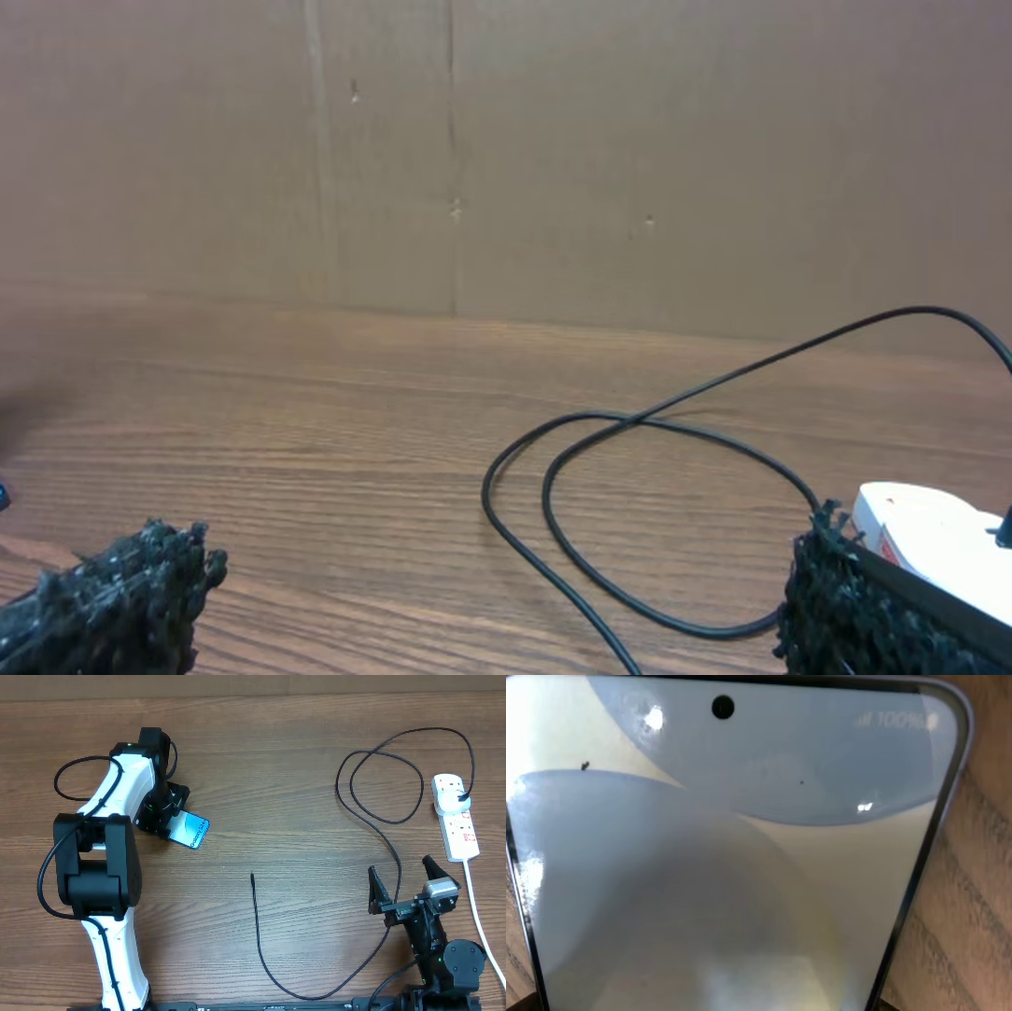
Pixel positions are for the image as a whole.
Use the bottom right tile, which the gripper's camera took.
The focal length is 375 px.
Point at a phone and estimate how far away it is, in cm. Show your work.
Location: (710, 904)
Edges: (515, 881), (917, 881)
Size in the image = 917 − 515 = 402 px
True size ≈ 7.6 cm
Distance from the camera = focal length × true size / size in the image = 375 × 7.6 / 402 = 7.1 cm
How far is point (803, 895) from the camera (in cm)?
7.1
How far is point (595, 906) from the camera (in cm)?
7.3
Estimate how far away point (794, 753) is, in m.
0.06
